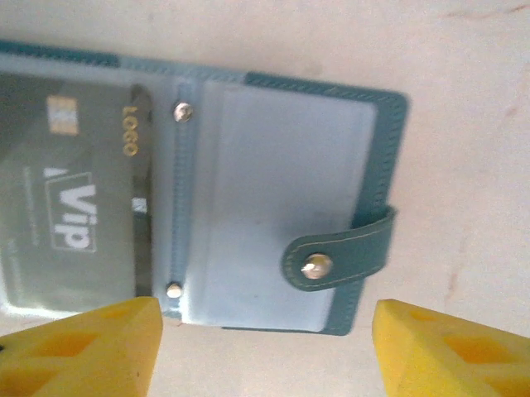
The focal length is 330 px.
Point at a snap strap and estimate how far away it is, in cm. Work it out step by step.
Pixel: (335, 252)
Endpoints: (283, 275), (391, 236)
Span in pixels = sqrt((391 - 283)^2 + (275 - 236)^2) = 115 px
Actual span: about 4.7 cm
Distance = focal length * actual span / span in pixels = 330 * 4.7 / 115 = 13.5 cm
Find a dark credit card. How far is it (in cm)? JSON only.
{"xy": [74, 190], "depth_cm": 12.3}
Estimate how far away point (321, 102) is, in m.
0.116
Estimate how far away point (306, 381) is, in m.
0.163
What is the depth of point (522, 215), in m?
0.135
